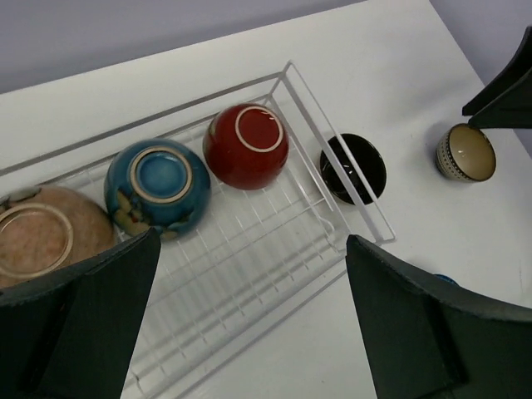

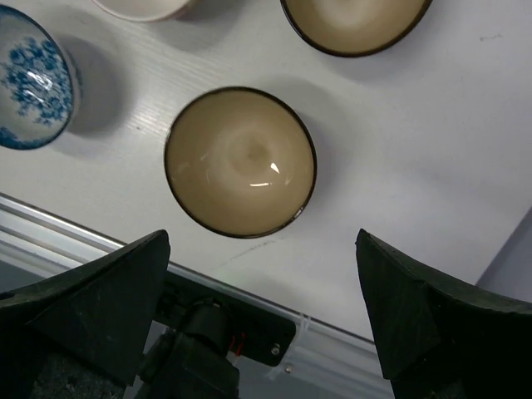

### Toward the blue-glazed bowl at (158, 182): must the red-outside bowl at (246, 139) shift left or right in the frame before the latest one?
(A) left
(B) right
(A) left

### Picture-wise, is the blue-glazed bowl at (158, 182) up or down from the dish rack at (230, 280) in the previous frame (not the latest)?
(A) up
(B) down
(A) up

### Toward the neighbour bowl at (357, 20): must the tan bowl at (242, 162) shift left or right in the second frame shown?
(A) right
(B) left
(A) right

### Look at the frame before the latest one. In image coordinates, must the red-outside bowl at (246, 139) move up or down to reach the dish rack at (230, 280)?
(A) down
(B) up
(A) down

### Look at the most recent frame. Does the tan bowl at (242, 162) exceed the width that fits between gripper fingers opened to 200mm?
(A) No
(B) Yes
(A) No

